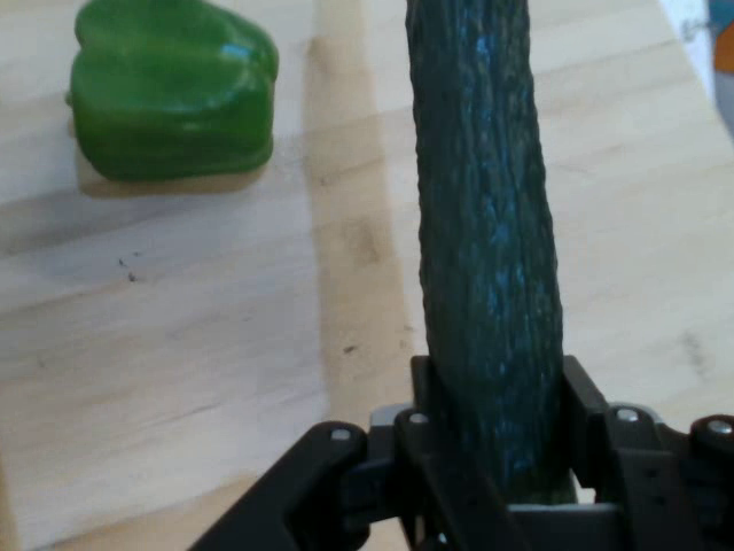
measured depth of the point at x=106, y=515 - 27 centimetres
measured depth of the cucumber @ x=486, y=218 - 16 centimetres
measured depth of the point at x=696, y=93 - 37 centimetres
